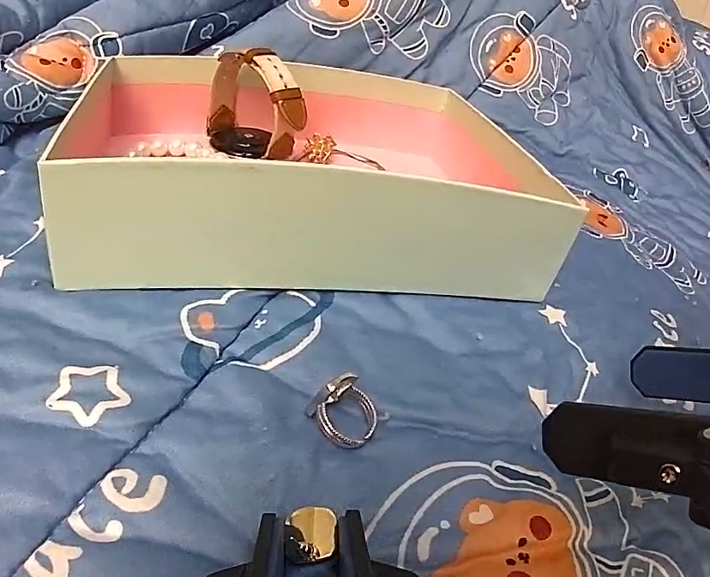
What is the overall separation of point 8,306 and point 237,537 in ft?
0.349

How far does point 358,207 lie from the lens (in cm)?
17.3

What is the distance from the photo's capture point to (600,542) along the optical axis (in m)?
0.129

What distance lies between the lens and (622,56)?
16.97 inches

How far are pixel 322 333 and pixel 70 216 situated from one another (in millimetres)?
91

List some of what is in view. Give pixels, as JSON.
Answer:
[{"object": "silver ring", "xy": [341, 409]}, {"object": "small polished gold ring", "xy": [311, 533]}]

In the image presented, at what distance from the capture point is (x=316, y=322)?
179 millimetres

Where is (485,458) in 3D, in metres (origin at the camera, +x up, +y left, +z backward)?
(-0.049, -0.039, -0.146)

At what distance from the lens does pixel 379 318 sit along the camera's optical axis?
18.8cm

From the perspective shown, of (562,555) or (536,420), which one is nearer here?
(562,555)

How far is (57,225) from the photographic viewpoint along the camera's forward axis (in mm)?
146

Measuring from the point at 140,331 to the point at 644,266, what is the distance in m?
0.276

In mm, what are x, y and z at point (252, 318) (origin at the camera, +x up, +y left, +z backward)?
(-10, 34, -172)

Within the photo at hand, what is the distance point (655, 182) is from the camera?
0.422 m

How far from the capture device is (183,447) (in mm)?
125

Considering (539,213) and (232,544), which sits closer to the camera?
(232,544)

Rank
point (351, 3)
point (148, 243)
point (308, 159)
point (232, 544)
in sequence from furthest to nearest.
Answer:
point (351, 3)
point (308, 159)
point (148, 243)
point (232, 544)

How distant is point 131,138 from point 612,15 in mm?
440
